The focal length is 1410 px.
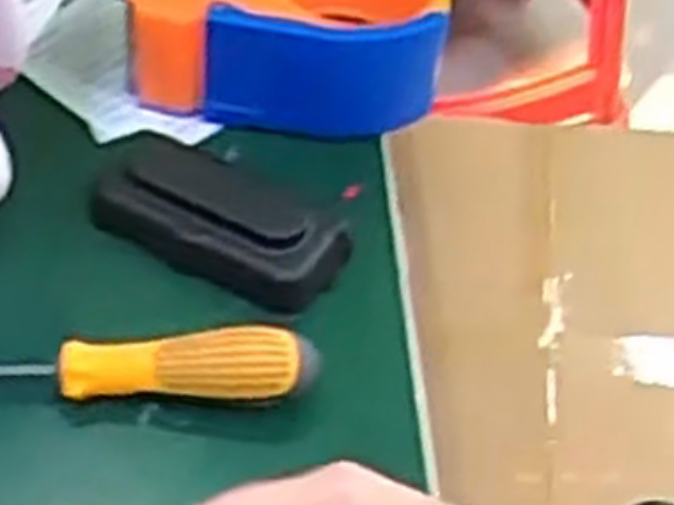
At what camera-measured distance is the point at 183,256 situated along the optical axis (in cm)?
56.4

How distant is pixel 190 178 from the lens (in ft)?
1.91

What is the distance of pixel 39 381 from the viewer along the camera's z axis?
0.53 meters

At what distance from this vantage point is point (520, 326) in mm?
1175

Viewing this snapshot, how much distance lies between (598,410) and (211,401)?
626 millimetres

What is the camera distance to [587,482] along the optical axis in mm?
1033

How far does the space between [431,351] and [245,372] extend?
63.8cm

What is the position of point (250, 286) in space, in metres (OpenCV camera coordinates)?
(-0.035, 0.014, 0.566)

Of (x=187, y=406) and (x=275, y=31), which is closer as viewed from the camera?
(x=187, y=406)

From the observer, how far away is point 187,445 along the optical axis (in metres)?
0.53

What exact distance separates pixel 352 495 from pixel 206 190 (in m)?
0.24

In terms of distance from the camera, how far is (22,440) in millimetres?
524

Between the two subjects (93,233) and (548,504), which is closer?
(93,233)

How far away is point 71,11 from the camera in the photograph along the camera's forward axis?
2.141ft

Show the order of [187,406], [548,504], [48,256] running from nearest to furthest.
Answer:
1. [187,406]
2. [48,256]
3. [548,504]

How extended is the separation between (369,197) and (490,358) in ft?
1.87

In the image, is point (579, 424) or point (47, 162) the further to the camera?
point (579, 424)

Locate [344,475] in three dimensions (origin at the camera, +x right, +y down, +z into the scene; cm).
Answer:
(0.2, 5.7, 36.0)

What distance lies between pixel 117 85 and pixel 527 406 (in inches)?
24.83

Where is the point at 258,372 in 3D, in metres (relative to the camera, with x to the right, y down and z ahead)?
(-0.029, 0.044, 0.513)

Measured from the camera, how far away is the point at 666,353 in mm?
1096

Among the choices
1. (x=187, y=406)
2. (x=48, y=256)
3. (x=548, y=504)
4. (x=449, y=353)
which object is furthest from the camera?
(x=449, y=353)
